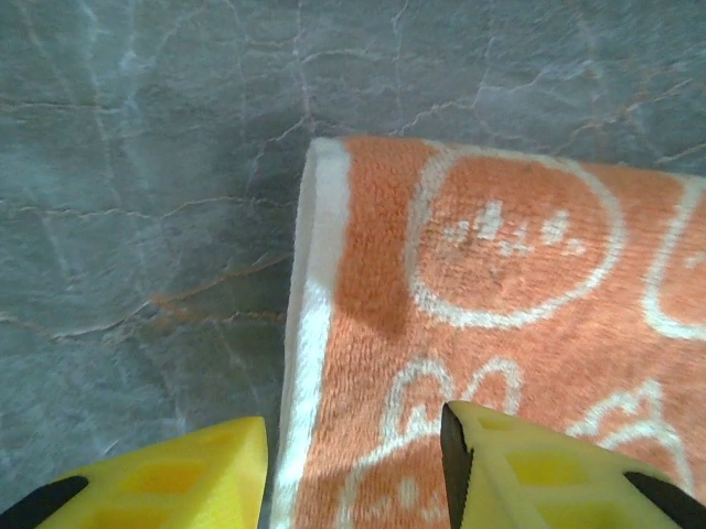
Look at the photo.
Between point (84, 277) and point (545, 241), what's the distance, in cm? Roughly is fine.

10 cm

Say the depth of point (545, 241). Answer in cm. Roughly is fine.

Depth: 9 cm.

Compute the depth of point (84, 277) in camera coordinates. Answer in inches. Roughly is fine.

Somewhere near 4 in.

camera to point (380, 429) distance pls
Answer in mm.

99 mm.

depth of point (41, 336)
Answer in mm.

Roughly 103 mm.

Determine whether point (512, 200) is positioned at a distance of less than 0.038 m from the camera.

no

